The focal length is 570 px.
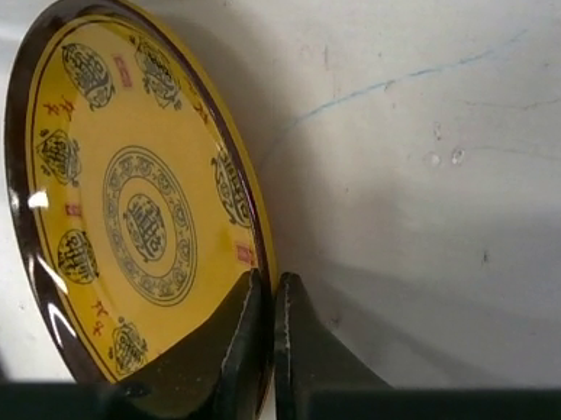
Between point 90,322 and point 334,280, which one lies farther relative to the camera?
point 90,322

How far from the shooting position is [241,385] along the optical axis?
0.252 feet

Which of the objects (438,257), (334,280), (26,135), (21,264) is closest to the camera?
(438,257)

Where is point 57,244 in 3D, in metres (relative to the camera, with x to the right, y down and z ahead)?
(-0.089, 0.014, 0.229)

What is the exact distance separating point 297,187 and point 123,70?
0.071 meters

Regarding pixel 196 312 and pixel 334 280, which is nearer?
pixel 334 280

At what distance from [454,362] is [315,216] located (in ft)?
0.162

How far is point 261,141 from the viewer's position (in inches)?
6.11

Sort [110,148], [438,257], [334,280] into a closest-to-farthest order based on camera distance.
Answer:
[438,257], [334,280], [110,148]

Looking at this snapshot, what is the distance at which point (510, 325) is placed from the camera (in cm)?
11.8

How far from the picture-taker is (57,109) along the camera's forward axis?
0.683 ft

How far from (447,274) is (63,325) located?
6.52 inches

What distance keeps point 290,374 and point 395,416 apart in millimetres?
53

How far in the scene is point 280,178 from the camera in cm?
15.3

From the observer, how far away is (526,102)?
0.354ft

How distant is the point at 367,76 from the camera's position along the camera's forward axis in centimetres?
13.0

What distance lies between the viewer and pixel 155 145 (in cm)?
17.7

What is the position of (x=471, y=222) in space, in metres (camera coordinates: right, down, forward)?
(0.041, 0.003, 0.120)

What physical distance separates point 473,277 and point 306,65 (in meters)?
0.064

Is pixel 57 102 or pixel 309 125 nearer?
pixel 309 125

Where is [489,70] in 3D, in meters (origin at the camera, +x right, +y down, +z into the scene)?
(0.041, -0.028, 0.112)

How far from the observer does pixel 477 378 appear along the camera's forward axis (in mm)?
126

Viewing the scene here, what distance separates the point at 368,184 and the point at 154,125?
0.075 m
